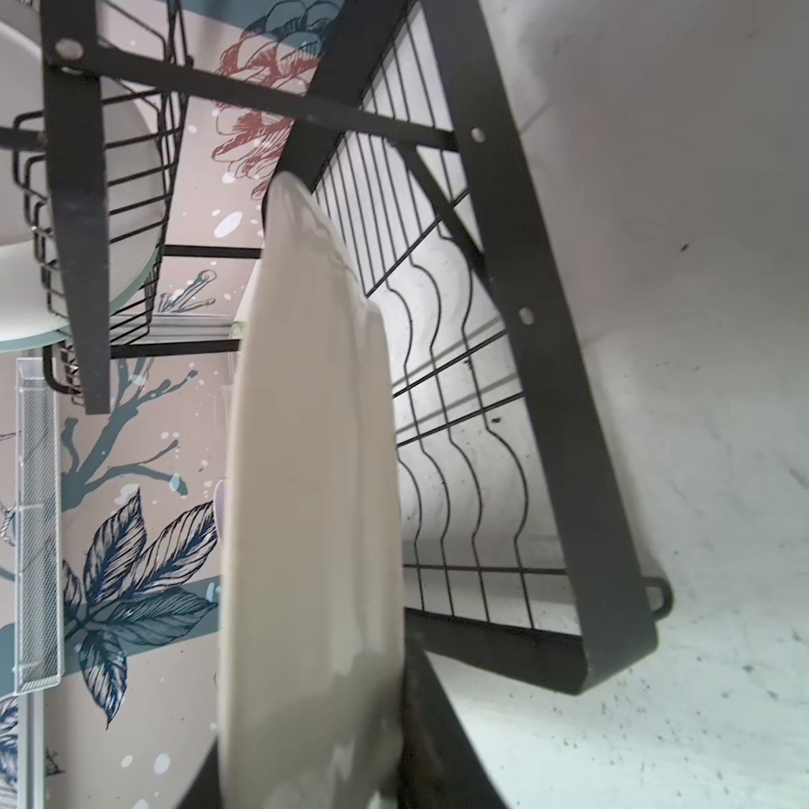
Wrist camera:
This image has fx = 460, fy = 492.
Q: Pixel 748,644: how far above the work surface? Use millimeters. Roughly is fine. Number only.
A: 0
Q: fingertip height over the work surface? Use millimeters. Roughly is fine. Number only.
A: 193
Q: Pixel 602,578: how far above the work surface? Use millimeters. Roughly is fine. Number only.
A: 53
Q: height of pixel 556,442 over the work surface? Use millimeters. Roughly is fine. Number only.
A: 59
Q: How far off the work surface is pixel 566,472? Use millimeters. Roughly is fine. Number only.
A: 57
